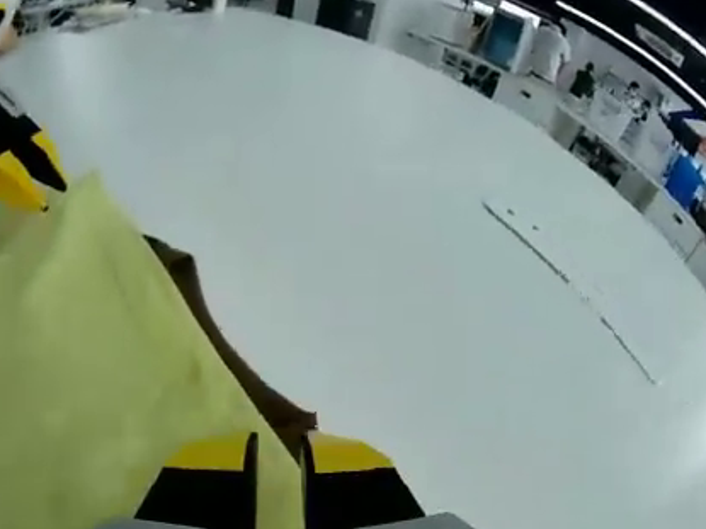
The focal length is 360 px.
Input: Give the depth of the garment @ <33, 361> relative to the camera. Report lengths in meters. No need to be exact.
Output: Maybe 0.12 meters.
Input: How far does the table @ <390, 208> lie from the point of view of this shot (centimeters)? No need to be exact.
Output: That's 31 centimeters.
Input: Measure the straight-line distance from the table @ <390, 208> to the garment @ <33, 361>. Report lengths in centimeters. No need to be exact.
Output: About 29 centimeters apart.
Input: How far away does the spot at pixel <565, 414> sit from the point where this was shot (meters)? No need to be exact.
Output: Estimated at 0.21 meters.
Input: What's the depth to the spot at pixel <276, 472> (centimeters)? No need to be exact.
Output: Estimated at 13 centimeters.
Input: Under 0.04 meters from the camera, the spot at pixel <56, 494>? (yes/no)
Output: no
